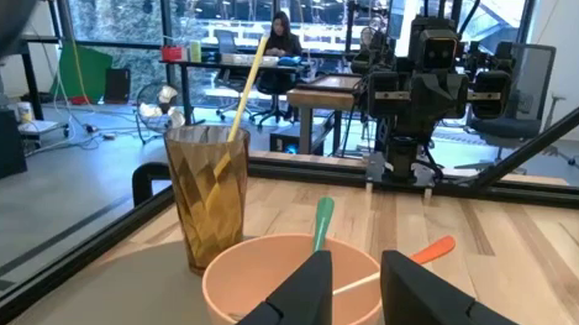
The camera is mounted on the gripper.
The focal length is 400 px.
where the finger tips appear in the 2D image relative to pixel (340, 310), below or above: above
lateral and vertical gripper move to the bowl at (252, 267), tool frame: left: 3 inches and down: 5 inches
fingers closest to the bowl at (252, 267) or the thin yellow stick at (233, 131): the bowl
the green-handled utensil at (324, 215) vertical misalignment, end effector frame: down: 4 inches
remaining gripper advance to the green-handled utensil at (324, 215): 11 inches
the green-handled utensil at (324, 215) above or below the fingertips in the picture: above
